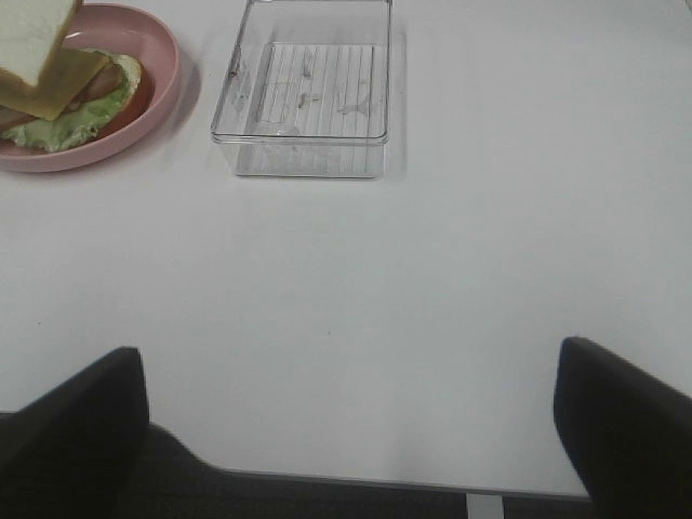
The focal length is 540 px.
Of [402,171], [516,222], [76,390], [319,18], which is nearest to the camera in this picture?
[76,390]

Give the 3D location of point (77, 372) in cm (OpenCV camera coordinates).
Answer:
(-17.2, 8.6, 34.9)

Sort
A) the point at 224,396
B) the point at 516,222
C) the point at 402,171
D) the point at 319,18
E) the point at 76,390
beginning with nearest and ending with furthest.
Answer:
the point at 76,390 < the point at 224,396 < the point at 516,222 < the point at 402,171 < the point at 319,18

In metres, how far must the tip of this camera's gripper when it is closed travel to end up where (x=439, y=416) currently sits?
0.222

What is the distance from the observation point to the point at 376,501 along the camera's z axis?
0.984ft

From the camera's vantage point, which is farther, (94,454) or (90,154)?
(90,154)

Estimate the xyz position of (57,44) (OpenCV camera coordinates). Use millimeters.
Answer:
(-230, -155, 436)

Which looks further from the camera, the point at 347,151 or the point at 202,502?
the point at 347,151

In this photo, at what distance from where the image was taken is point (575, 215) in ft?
1.304

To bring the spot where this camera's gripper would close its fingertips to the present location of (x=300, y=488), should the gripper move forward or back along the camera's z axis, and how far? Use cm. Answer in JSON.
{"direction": "forward", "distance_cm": 18.5}

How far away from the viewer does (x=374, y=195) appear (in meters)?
0.418

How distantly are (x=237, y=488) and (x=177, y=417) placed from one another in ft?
0.185

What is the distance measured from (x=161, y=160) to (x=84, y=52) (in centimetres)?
13.0

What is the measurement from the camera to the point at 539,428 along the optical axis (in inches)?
12.42

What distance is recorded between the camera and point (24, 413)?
8.7cm

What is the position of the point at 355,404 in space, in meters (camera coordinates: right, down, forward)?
(0.006, 0.101, 0.328)

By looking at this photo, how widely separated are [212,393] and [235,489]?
0.058 m

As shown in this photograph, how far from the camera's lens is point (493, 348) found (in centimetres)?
34.3

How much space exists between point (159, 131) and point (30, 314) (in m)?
0.182

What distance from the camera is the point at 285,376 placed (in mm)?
340

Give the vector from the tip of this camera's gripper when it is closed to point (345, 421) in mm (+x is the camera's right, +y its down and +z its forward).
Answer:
(0, 78, 203)

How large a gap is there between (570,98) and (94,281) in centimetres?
40.8

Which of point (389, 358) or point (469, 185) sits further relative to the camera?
point (469, 185)

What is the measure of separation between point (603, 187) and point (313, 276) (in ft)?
0.753

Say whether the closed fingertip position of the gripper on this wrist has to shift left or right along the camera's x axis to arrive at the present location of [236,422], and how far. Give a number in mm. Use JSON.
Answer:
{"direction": "left", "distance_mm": 66}

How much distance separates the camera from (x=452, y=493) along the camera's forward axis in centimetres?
30.0

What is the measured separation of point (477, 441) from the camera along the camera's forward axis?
0.313m
